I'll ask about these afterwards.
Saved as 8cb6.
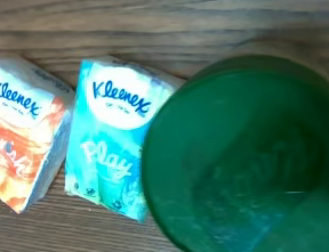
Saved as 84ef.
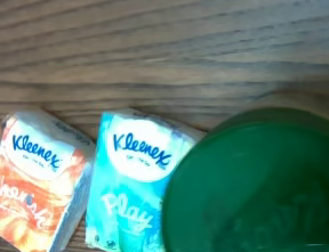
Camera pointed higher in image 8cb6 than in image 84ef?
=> no
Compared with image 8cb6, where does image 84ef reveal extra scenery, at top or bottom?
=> top
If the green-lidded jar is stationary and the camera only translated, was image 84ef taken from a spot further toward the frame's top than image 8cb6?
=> yes
